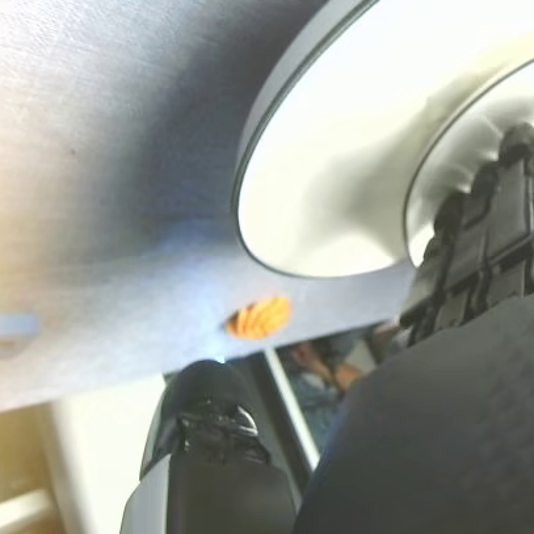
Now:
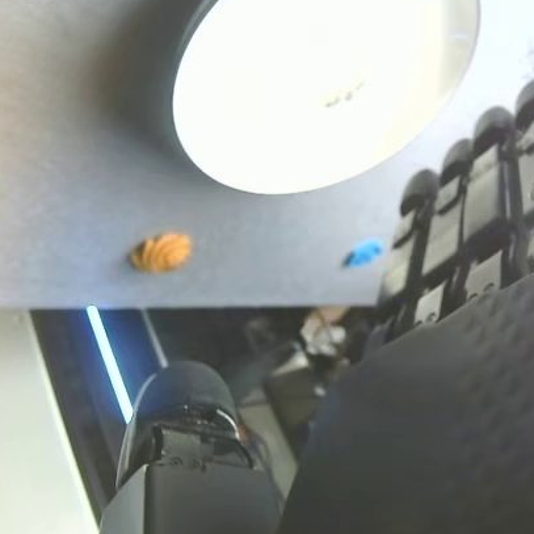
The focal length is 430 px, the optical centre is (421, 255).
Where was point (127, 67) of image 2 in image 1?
[177, 169]
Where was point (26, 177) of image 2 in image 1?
[84, 298]
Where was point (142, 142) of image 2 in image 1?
[216, 236]
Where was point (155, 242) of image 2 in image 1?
[249, 311]
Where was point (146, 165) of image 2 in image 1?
[226, 255]
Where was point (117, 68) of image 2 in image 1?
[163, 173]
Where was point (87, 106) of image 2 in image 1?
[134, 221]
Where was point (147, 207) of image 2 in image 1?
[235, 286]
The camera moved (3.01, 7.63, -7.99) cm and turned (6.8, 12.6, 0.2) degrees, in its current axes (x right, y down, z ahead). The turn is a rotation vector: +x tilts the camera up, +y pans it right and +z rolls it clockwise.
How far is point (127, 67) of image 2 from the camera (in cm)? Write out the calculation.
Same point in image 1: (177, 169)
Lens distortion: small
With the camera's turn undone = (177, 169) rotated by (-6.8, -12.6, -0.2) degrees = (38, 212)
Disparity in y = 212 - 67 = 145 px
Pixels from centre = 212 - 255 = -43 px
Depth = (focal length · move down - pixels from centre · move ahead) / disparity = (430 · 7.63 - (-43) · (-7.99)) / 145 = (3280.9 - 343.57) / 145 = 2937.33 / 145 = 20.3 cm
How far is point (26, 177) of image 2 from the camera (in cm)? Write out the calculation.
Same point in image 1: (84, 298)
Lens distortion: too large to triangulate
Depth by eye ≈ 21.7 cm
